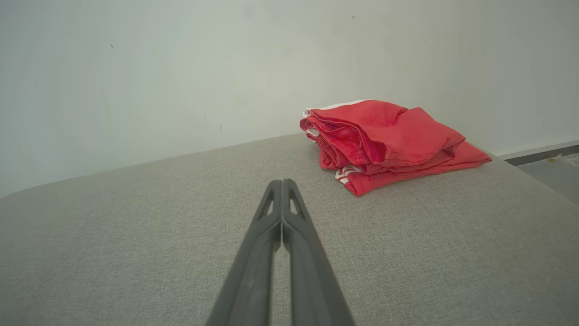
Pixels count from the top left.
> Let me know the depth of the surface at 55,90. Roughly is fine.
21 in.
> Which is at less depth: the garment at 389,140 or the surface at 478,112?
The garment at 389,140.
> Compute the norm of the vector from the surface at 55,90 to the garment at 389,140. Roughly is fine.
31 in.
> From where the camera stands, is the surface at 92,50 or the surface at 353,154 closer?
The surface at 353,154.
